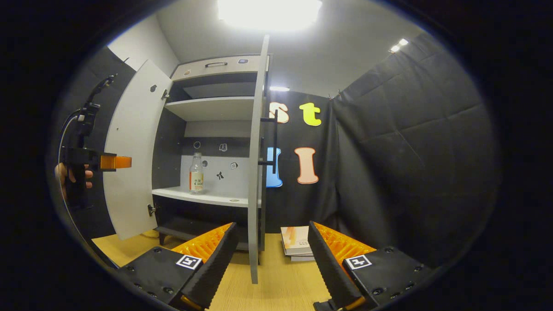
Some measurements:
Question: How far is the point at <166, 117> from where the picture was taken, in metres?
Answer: About 0.548 m

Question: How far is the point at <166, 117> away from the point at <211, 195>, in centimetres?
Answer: About 48.0 cm

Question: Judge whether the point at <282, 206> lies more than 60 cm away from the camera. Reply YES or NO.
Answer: YES

